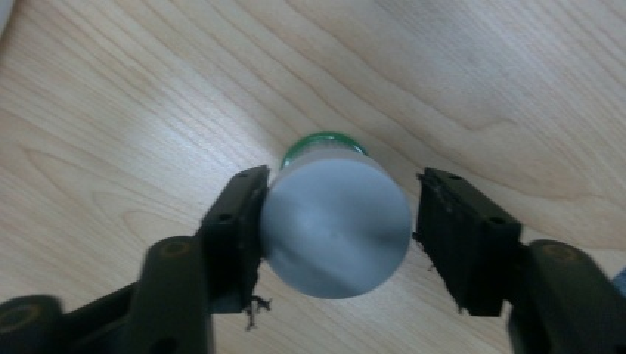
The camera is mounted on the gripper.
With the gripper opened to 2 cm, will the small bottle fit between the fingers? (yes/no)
no

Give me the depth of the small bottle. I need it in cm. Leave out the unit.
6.9

